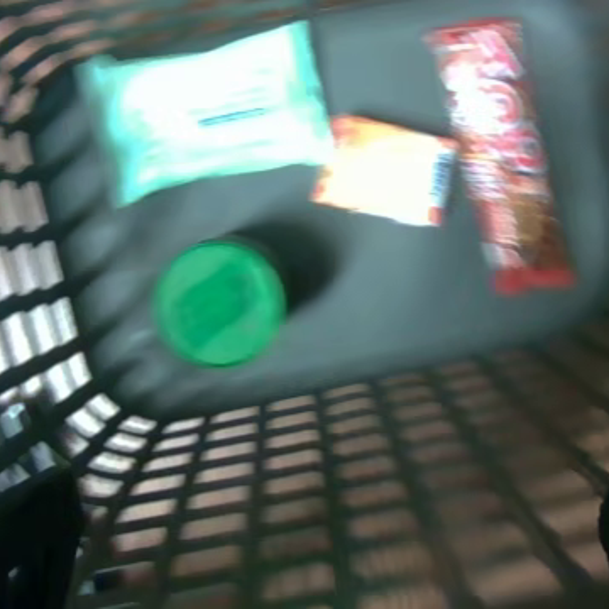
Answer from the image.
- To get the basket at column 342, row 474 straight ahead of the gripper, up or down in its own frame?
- Down
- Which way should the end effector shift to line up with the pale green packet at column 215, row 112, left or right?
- Left
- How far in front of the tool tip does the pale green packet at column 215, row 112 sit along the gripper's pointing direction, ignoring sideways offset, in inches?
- 10.9 in
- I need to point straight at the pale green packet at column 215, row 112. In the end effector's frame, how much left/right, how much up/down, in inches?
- Left: 2.9 in, up: 1.2 in
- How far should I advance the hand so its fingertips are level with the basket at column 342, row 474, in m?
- 0.132 m
